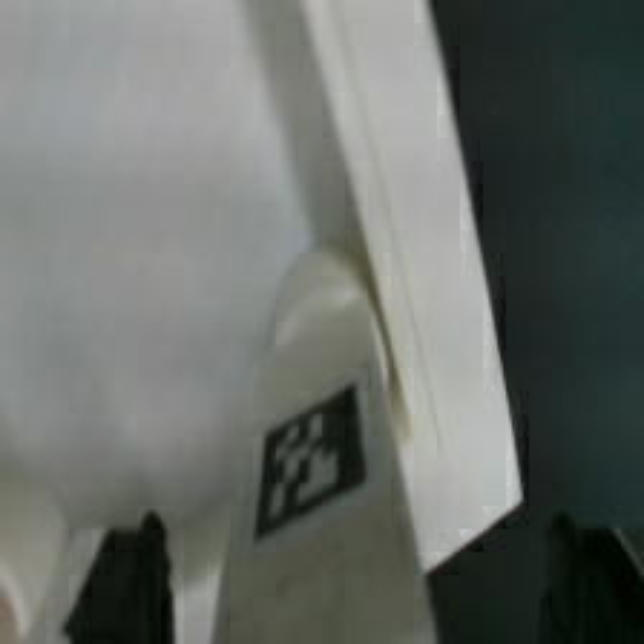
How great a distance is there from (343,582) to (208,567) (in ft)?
0.272

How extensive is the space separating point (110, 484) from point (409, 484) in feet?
0.334

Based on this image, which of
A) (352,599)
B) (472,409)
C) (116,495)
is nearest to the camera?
(352,599)

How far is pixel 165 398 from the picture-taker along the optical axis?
153 millimetres

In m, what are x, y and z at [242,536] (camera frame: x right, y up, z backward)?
(-0.016, -0.023, -0.084)

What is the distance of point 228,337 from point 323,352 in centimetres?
5.5

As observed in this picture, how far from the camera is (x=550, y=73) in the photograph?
0.145 m

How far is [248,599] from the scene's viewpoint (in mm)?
76

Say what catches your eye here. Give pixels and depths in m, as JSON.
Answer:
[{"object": "leg", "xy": [317, 490], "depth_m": 0.082}, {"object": "panel", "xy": [173, 231], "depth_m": 0.144}]

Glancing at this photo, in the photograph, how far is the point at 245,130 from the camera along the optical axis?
140mm

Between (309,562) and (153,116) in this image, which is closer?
(309,562)

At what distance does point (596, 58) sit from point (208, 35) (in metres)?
0.122

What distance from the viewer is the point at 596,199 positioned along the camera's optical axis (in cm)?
15.4

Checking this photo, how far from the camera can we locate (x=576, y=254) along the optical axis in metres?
0.156

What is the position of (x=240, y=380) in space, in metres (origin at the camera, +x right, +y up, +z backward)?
(-0.029, -0.012, -0.153)

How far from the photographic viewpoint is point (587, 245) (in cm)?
15.6

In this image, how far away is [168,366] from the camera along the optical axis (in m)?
0.151

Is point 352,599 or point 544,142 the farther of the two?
point 544,142
